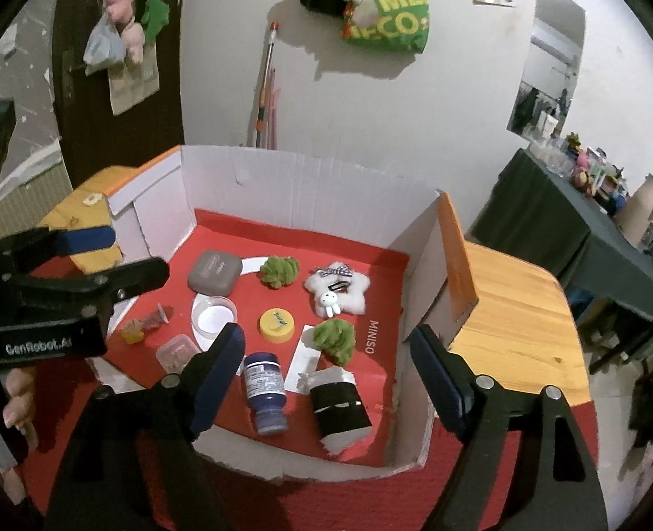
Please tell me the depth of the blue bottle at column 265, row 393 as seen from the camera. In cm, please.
It's 15.5 centimetres away.

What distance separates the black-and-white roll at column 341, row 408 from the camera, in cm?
It's 15.4 centimetres away.

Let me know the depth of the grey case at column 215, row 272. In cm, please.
23.6 centimetres.

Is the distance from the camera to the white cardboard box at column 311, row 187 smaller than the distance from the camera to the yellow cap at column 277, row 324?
no

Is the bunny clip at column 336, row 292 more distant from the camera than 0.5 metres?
no

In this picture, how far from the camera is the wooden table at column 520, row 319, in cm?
It's roughly 26.3 centimetres from the lens.

